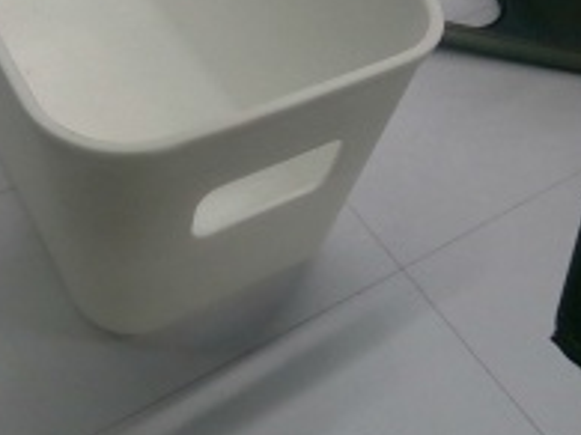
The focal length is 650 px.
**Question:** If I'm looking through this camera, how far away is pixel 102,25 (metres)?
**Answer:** 0.270 metres

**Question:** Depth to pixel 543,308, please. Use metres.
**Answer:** 0.228 metres

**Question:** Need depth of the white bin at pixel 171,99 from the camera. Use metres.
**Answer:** 0.251 metres

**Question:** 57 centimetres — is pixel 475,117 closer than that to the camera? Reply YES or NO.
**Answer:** YES

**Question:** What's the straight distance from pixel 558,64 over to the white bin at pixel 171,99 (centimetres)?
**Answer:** 17.2 centimetres

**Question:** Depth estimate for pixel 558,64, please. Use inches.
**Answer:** 12.0 inches

